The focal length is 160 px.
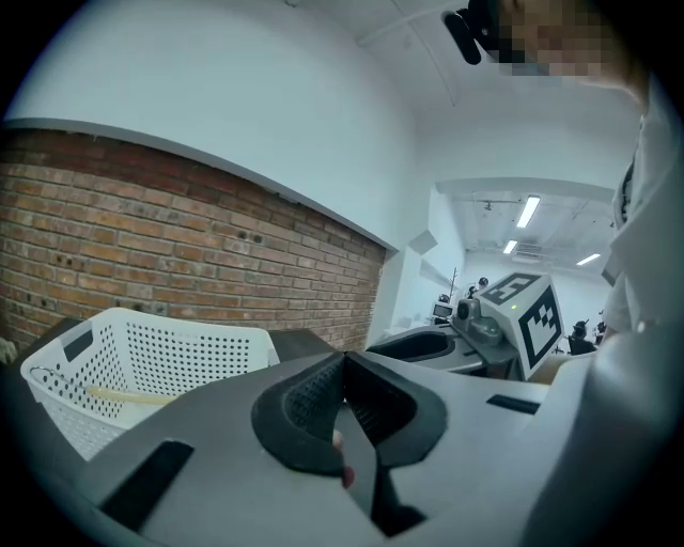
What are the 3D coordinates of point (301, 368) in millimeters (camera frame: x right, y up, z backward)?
(-23, -53, -79)

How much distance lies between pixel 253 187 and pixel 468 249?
5906mm

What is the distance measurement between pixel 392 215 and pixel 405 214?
24.9 cm

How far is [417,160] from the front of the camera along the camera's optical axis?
138.4 centimetres

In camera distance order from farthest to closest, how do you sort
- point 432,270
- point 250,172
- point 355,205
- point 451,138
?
1. point 432,270
2. point 451,138
3. point 355,205
4. point 250,172

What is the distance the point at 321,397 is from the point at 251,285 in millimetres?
722

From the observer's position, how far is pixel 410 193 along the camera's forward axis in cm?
133.0

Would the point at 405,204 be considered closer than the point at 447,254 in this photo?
Yes

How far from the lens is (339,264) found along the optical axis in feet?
3.417

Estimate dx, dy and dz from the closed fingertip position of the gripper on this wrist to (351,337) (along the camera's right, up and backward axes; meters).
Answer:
(0.057, -0.473, -1.126)

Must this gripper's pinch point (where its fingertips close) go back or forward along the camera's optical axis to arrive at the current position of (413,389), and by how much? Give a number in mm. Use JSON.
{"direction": "back", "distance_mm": 56}

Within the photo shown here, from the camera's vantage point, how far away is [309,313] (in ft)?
3.029

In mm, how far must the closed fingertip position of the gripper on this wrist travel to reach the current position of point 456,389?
74

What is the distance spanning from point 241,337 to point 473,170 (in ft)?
6.151

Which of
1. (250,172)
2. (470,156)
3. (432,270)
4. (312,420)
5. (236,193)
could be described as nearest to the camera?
(312,420)

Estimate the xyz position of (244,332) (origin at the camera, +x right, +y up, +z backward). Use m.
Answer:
(-0.213, -0.132, -0.304)

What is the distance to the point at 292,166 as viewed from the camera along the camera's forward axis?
59.1 cm

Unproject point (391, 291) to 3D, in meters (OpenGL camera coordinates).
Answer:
(0.411, -0.165, -1.319)

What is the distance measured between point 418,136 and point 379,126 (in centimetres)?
86.1

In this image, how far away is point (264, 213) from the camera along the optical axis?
0.669 m

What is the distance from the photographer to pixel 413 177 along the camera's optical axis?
4.436 ft

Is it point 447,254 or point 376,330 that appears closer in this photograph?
point 376,330

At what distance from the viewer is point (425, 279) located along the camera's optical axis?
2351 mm

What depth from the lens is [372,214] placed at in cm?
100.1

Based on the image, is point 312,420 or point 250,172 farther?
point 250,172

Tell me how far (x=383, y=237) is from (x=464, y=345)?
1.060 m

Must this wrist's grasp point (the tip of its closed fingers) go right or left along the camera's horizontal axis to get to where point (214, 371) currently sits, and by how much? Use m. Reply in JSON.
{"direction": "left", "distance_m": 0.289}
